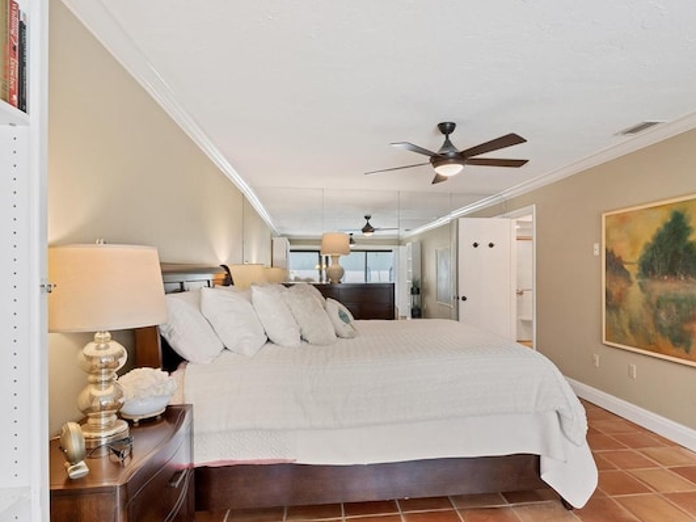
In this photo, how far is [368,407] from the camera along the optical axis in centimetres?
208

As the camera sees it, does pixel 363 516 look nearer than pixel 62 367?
No

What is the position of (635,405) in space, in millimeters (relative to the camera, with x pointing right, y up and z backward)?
(2515, -1269, -3396)

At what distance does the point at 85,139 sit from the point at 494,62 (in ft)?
6.65

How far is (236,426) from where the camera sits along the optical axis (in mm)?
2005

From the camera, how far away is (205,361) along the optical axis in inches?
83.4

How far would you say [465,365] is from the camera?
7.11ft

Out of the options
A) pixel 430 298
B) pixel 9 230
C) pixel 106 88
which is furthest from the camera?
pixel 430 298

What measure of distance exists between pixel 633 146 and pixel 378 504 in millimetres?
3509

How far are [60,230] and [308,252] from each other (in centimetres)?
430

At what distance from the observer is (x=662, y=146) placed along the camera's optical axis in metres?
3.17

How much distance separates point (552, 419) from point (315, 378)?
1.29 meters

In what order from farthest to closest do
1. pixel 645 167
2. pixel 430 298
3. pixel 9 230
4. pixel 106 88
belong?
pixel 430 298
pixel 645 167
pixel 106 88
pixel 9 230

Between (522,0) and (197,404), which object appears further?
(197,404)

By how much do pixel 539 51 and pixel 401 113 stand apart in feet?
3.41

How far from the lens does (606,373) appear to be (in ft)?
12.3

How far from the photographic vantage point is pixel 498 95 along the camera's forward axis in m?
2.59

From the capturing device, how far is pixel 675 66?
85.5 inches

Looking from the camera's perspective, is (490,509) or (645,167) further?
(645,167)

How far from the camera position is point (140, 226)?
93.1 inches

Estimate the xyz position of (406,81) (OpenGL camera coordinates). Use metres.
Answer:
(0.36, 1.07, -2.44)

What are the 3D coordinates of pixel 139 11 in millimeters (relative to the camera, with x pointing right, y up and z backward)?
(-894, 1077, -1845)

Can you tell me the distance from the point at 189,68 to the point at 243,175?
2478mm
